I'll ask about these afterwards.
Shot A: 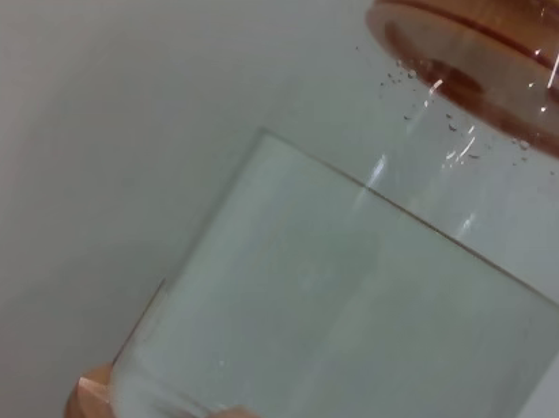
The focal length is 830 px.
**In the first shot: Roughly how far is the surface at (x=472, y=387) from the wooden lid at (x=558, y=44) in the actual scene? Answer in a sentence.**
The estimated distance from the wooden lid at (x=558, y=44) to the surface at (x=472, y=387) is 4.6 inches.

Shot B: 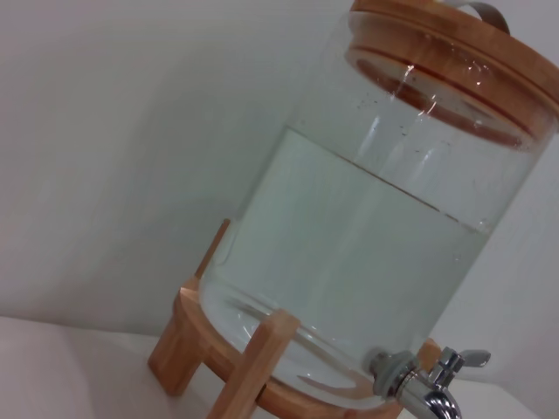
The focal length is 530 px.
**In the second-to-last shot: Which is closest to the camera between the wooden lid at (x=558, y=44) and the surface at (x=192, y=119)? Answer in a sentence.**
Checking the wooden lid at (x=558, y=44) against the surface at (x=192, y=119), the one with less depth is the wooden lid at (x=558, y=44).

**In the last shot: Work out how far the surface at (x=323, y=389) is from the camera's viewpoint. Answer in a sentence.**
The distance between the lens and the surface at (x=323, y=389) is 11.9 inches.

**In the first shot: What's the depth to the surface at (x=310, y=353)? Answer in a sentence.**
The surface at (x=310, y=353) has a depth from the camera of 11.1 inches.

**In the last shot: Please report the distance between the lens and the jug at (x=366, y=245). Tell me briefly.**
The depth of the jug at (x=366, y=245) is 11.4 inches.

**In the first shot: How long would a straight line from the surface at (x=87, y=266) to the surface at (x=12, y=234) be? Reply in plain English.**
Straight-line distance, the surface at (x=87, y=266) to the surface at (x=12, y=234): 1.7 inches.

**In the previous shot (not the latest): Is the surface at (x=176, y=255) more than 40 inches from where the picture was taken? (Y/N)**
N

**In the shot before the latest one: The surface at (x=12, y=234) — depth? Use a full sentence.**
The distance between the camera and the surface at (x=12, y=234) comes out to 16.0 inches.

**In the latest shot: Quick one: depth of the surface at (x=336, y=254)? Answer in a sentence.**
The surface at (x=336, y=254) appears at a camera distance of 11.6 inches.

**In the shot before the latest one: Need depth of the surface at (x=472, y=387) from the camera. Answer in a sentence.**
The z-distance from the camera to the surface at (x=472, y=387) is 11.1 inches.

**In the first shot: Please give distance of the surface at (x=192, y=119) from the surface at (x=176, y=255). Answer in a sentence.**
Going straight from the surface at (x=192, y=119) to the surface at (x=176, y=255) covers 3.0 inches.

